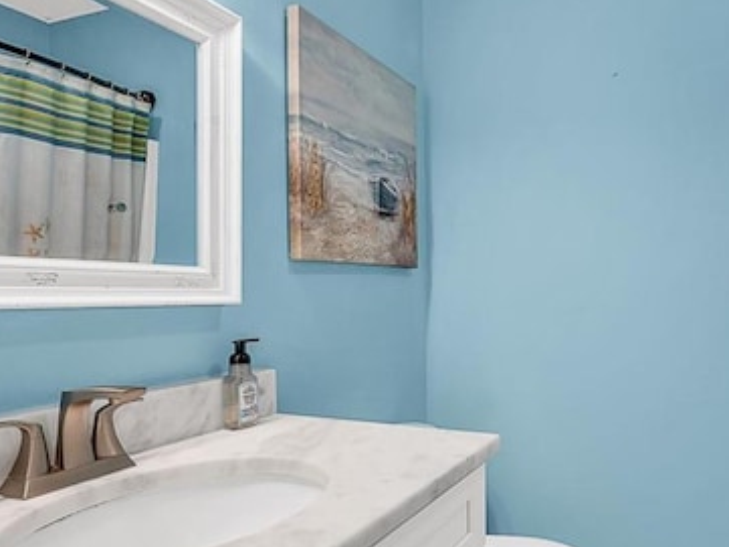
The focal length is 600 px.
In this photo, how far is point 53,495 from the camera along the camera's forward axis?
0.90m

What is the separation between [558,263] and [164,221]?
3.87 ft

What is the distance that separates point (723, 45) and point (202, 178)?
147 centimetres

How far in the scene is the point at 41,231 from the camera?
1.03m

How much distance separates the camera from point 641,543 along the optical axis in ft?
5.50

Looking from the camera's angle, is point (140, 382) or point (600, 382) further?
point (600, 382)

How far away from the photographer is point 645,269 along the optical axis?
1.71 meters

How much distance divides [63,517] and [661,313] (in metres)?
1.54

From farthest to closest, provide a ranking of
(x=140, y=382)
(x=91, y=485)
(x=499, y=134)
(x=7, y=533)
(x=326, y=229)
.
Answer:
(x=499, y=134) > (x=326, y=229) > (x=140, y=382) > (x=91, y=485) > (x=7, y=533)

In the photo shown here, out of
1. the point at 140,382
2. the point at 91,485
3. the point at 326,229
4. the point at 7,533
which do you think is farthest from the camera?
the point at 326,229

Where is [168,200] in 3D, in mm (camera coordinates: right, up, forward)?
(-365, 135, 1253)

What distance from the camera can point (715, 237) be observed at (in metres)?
1.61

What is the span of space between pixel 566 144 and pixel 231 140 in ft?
3.48

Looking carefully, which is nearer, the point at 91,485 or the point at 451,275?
the point at 91,485

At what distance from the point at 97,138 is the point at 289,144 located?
49 centimetres

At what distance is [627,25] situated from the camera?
1786 millimetres

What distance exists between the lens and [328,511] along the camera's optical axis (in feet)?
2.48

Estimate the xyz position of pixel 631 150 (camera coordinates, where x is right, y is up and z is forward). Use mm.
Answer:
(820, 379, 1756)

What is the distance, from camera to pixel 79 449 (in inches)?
38.3

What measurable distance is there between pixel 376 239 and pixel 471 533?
982mm

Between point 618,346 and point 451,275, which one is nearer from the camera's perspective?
point 618,346

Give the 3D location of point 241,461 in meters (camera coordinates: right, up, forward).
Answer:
(-0.20, -0.32, 1.05)

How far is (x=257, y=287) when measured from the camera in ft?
4.73
